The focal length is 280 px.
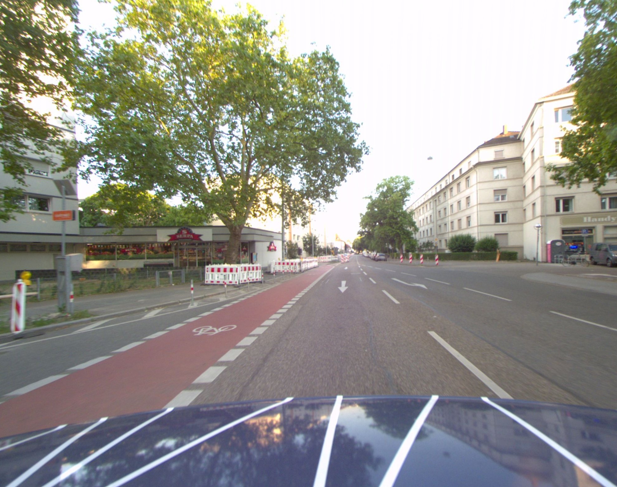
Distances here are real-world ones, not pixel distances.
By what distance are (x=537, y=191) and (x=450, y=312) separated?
1212 inches

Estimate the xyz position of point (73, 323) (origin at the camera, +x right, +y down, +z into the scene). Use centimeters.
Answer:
(-611, 214, 817)

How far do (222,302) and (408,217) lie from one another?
4608 cm

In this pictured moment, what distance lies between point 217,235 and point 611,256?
104 ft

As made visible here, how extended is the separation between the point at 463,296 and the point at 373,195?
152 feet

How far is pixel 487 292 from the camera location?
9973 mm

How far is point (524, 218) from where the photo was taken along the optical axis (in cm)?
3411

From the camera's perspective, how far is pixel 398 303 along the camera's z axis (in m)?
8.63

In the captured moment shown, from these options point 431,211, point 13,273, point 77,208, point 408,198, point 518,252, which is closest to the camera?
point 13,273

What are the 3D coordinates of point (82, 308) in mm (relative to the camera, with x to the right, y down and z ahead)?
(-7537, 2239, 10449)

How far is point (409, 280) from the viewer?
1458 cm

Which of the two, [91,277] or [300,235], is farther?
[300,235]

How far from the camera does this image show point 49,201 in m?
24.7

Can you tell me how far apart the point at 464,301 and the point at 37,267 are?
29160mm

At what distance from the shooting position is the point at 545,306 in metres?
7.33

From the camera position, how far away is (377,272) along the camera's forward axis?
21517 mm

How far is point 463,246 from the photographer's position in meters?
34.6

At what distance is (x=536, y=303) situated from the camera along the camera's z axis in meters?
7.86

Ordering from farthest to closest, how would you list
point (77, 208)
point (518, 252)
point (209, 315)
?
1. point (518, 252)
2. point (77, 208)
3. point (209, 315)

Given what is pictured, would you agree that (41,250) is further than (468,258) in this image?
No

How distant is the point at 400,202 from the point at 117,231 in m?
44.0

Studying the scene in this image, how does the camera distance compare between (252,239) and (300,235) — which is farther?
(300,235)

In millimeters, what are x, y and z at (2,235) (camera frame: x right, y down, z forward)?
(-19487, -415, 20735)
